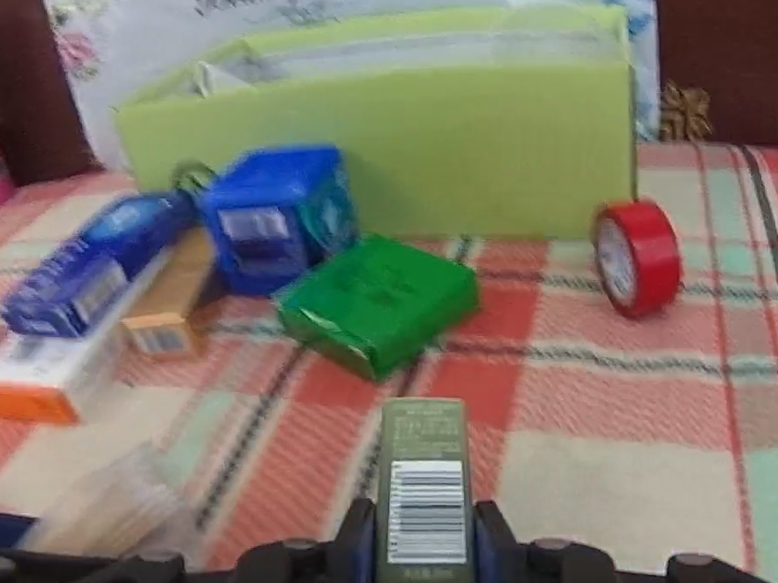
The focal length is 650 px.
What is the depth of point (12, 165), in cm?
57.8
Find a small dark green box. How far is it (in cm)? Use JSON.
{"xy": [424, 492], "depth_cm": 13.9}
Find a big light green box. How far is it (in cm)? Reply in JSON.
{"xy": [402, 142], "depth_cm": 29.6}
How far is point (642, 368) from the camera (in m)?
0.238
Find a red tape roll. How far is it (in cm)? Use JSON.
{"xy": [638, 260], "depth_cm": 23.7}
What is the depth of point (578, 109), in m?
0.262
